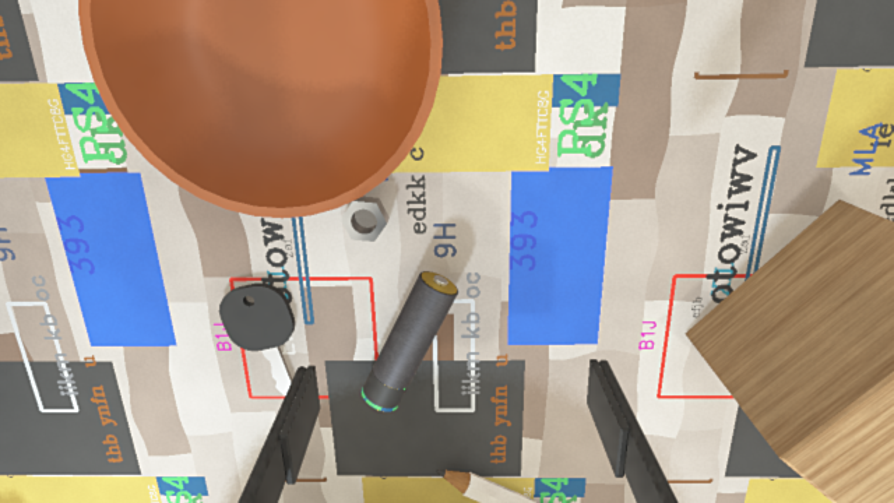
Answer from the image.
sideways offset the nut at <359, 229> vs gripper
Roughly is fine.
left: 30 mm
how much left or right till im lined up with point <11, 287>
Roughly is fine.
left: 154 mm
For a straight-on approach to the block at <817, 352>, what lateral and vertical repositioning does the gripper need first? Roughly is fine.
right: 96 mm, up: 9 mm
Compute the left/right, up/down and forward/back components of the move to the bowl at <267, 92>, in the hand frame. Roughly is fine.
left: 55 mm, up: 71 mm, forward: 45 mm
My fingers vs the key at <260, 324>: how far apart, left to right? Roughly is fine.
left: 66 mm
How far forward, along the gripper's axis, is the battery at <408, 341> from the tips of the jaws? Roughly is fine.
33 mm
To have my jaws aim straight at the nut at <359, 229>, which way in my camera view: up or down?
up
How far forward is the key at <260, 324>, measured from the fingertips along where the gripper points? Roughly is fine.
46 mm
